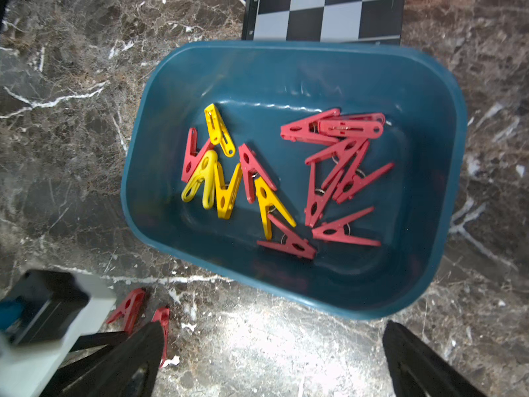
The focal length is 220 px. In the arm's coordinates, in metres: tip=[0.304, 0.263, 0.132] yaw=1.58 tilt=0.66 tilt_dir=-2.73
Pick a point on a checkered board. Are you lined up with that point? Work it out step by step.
Checkered board: pixel (338, 21)
Where the gripper would land if it went straight down: (296, 298)
Error right in the image ≈ 0.033 m
Error up in the image ≈ 0.212 m
Image right, in the arm's axes = (cos(yaw), sin(yaw)) = (cos(1.58), sin(1.58)) = (-0.009, 1.000)
Image up, in the arm's axes = (-sin(yaw), cos(yaw)) = (-1.000, -0.009)
Move = error right × image right + error up × image up = 0.033 × (-0.009, 1.000) + 0.212 × (-1.000, -0.009) = (-0.212, 0.031) m
New position = tip + move = (0.304, 0.263) + (-0.212, 0.031) = (0.092, 0.294) m
Distance to move = √((-0.212)² + 0.031²) = 0.214 m
Lined up (within 0.02 m)? 0.214 ≥ 0.02, so no
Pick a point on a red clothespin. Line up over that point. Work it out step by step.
Red clothespin: pixel (329, 232)
Where the gripper would land if it went straight down: (296, 298)
Error right in the image ≈ 0.018 m
Error up in the image ≈ 0.042 m
Image right, in the arm's axes = (cos(yaw), sin(yaw)) = (cos(1.58), sin(1.58)) = (-0.009, 1.000)
Image up, in the arm's axes = (-sin(yaw), cos(yaw)) = (-1.000, -0.009)
Move = error right × image right + error up × image up = 0.018 × (-0.009, 1.000) + 0.042 × (-1.000, -0.009) = (-0.042, 0.018) m
New position = tip + move = (0.304, 0.263) + (-0.042, 0.018) = (0.262, 0.281) m
Distance to move = √((-0.042)² + 0.018²) = 0.046 m
Lined up before the move (within 0.02 m)? 0.046 ≥ 0.02, so no
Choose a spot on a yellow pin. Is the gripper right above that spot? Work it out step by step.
Yellow pin: pixel (205, 171)
Where the gripper would land if it went straight down: (296, 298)
Error right in the image ≈ -0.102 m
Error up in the image ≈ 0.099 m
Image right, in the arm's axes = (cos(yaw), sin(yaw)) = (cos(1.58), sin(1.58)) = (-0.009, 1.000)
Image up, in the arm's axes = (-sin(yaw), cos(yaw)) = (-1.000, -0.009)
Move = error right × image right + error up × image up = -0.102 × (-0.009, 1.000) + 0.099 × (-1.000, -0.009) = (-0.098, -0.103) m
New position = tip + move = (0.304, 0.263) + (-0.098, -0.103) = (0.206, 0.160) m
Distance to move = √((-0.098)² + (-0.103)²) = 0.142 m
Lined up (within 0.02 m)? 0.142 ≥ 0.02, so no
